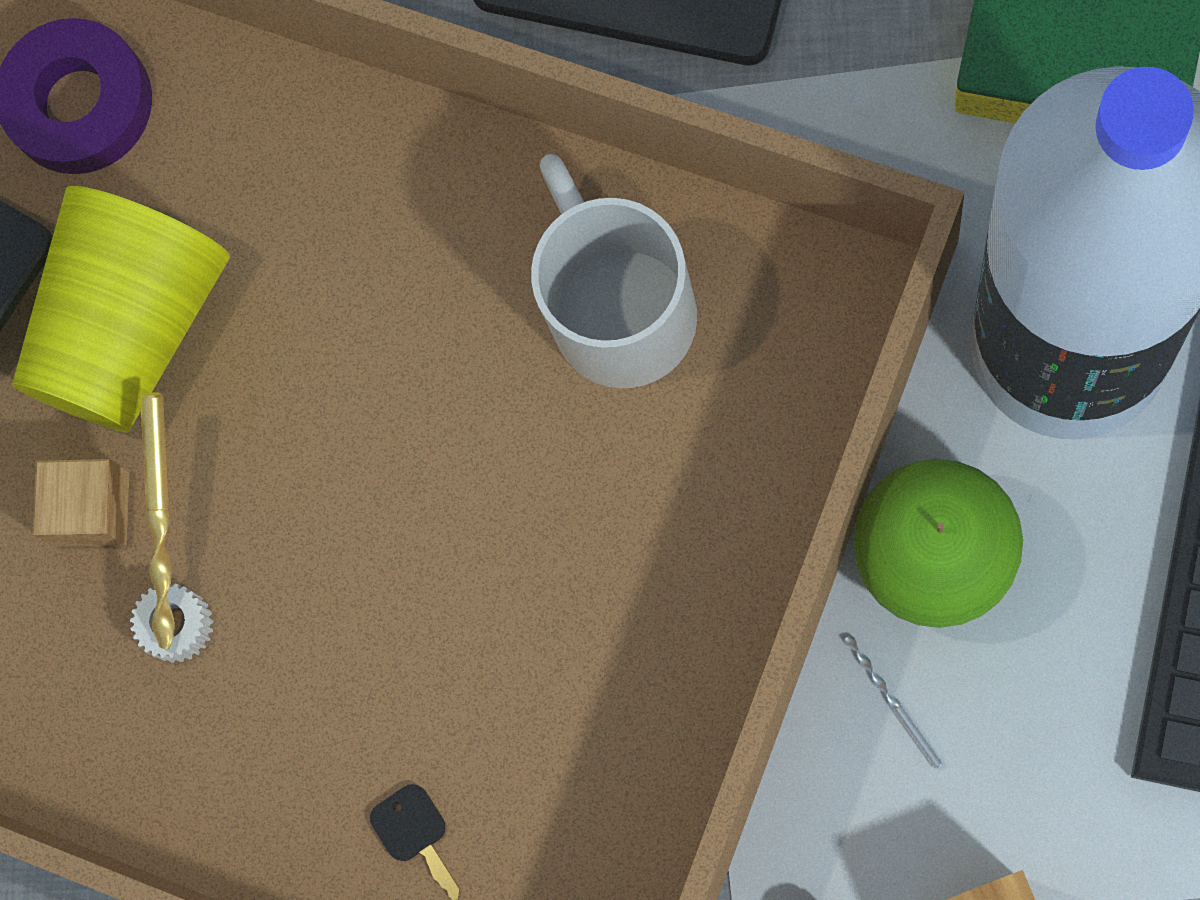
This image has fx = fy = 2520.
> Range to the bottle near 1091,252?
approximately 86.9 centimeters
> Is point 378,218 out past 300 centimeters from the camera?
no
> camera to point 525,45 distance pls
approximately 117.6 centimeters
> How much is the distance from the bottle near 1091,252 to the cup near 112,306?
approximately 44.2 centimeters
> Give me the direct distance from the key near 413,831 to point 5,8.
approximately 44.1 centimeters
> Depth estimate for the key near 413,831, please.
approximately 110.0 centimeters
> Let me know the depth of point 630,170.
approximately 115.4 centimeters
